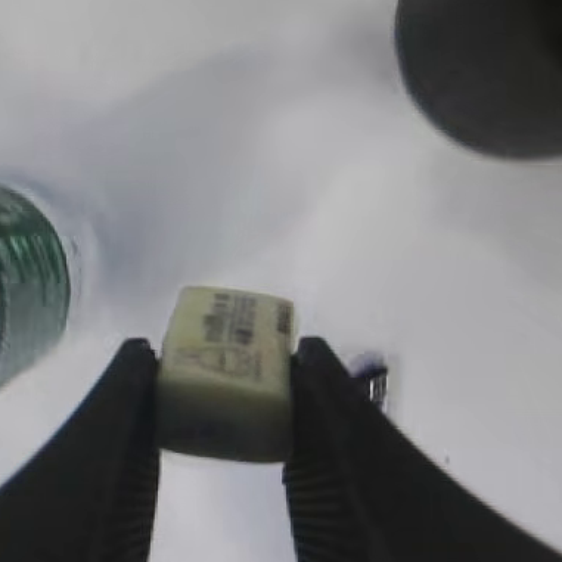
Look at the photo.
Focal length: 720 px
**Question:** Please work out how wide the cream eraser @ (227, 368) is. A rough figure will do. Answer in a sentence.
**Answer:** That'd be about 19 mm.

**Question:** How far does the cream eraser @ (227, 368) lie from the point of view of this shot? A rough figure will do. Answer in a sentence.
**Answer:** The camera is 107 mm from the cream eraser @ (227, 368).

